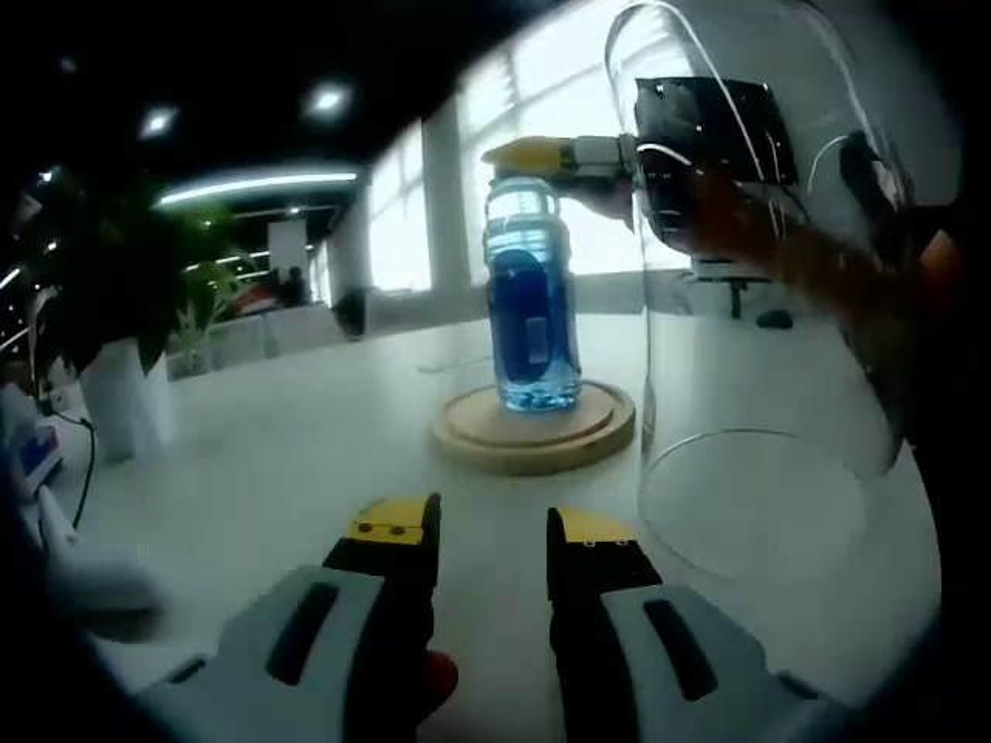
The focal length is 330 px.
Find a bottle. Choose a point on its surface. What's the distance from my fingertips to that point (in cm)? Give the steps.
Where the fingertips would meet: pixel (498, 487), depth ≈ 12.4 cm
Bottle: pixel (528, 248), depth ≈ 22.5 cm
Ahead = object depth - fingertip depth = 22.5 - 12.4 = 10.1 cm
Right of the fingertips ≈ 2.0 cm
Down from the fingertips ≈ -13.1 cm
Distance = √(ahead² + right² + down²) = √(10.1² + 2.0² + (-13.1)²) = 16.7 cm
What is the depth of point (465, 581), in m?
0.12
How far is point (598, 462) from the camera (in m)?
0.21
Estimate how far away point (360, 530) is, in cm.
8.3
